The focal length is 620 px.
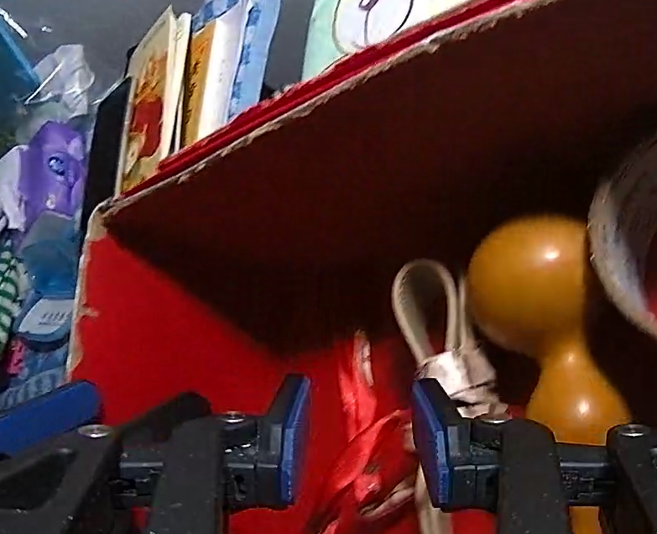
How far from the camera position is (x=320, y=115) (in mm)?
203

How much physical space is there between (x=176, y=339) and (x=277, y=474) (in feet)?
0.72

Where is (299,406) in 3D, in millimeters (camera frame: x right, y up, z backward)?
(-6, -27, -118)

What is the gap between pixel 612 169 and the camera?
19.2 cm

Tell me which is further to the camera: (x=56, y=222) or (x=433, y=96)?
(x=56, y=222)

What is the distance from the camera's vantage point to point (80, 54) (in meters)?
0.73

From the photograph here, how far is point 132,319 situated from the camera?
0.29 m

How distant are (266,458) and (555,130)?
156 millimetres

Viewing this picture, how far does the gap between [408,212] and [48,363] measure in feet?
1.66

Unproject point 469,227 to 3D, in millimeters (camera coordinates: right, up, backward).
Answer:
(63, 18, -276)

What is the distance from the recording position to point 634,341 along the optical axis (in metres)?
0.22

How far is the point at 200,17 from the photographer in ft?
1.95

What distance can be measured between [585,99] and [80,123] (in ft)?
2.32

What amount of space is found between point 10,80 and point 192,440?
77.1 centimetres

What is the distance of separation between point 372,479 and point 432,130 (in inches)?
6.05

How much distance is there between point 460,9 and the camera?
0.17 meters

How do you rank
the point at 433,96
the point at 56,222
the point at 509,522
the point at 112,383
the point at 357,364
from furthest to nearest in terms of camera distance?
the point at 56,222
the point at 357,364
the point at 112,383
the point at 433,96
the point at 509,522

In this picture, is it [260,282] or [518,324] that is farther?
[260,282]

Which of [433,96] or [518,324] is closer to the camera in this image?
[433,96]

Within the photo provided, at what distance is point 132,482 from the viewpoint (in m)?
0.09

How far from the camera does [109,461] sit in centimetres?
8.6

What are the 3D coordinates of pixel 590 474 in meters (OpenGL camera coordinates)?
(0.040, -0.032, -0.087)

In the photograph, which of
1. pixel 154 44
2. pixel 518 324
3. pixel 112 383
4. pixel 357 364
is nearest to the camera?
pixel 518 324
